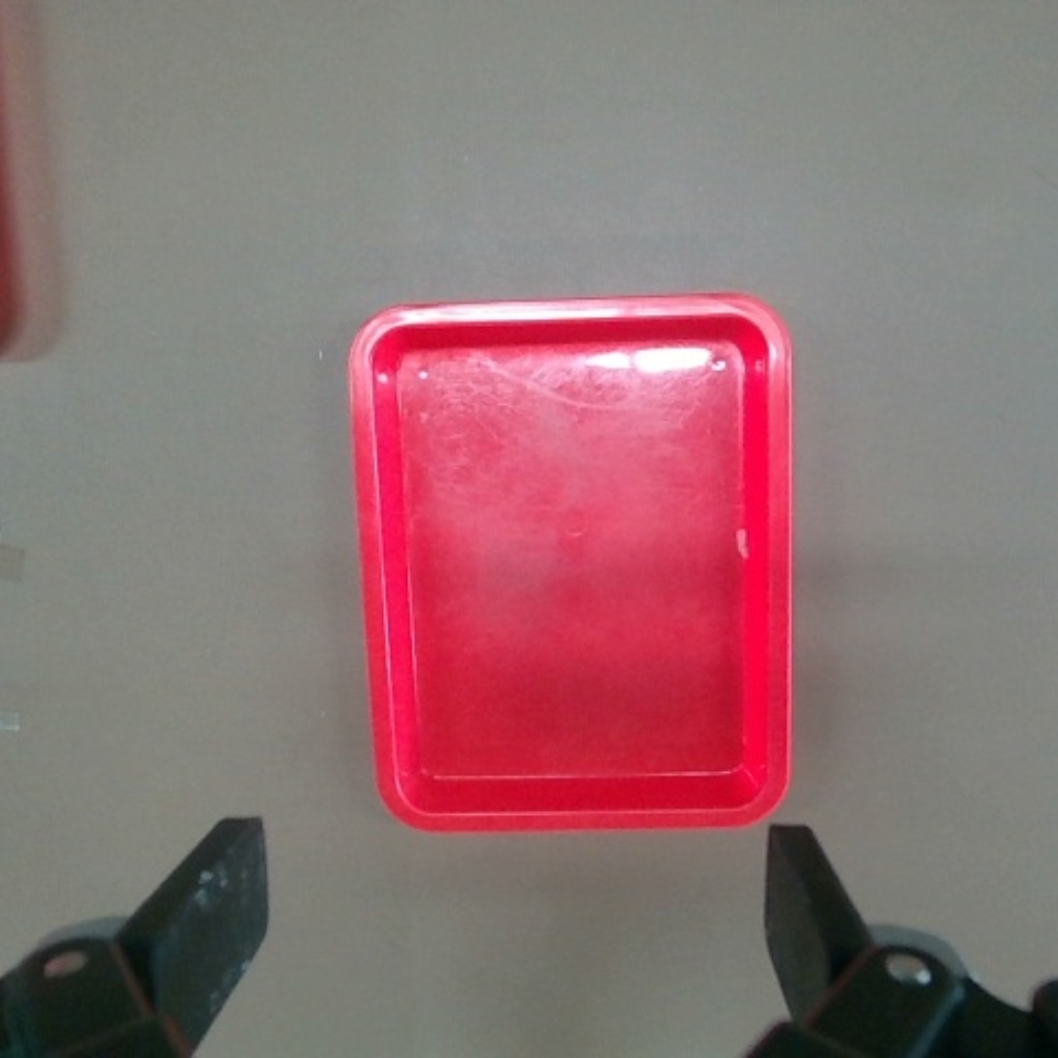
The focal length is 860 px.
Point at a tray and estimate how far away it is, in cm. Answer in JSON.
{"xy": [571, 463], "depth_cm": 54.6}
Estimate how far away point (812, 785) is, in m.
0.571
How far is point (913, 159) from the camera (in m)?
0.515
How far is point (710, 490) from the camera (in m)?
0.545
